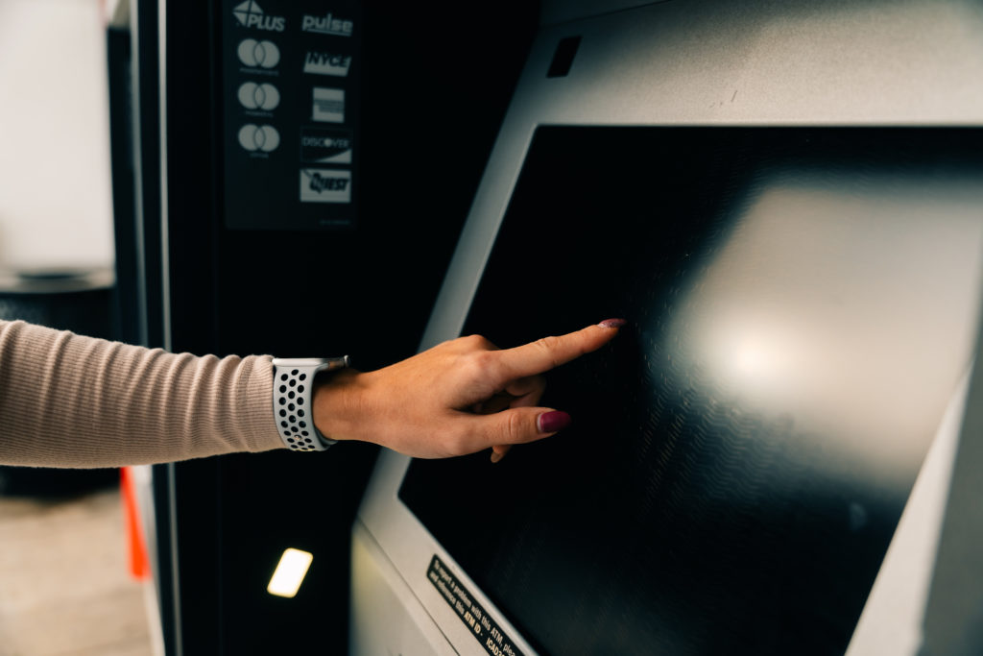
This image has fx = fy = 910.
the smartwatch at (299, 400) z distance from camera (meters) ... 0.508
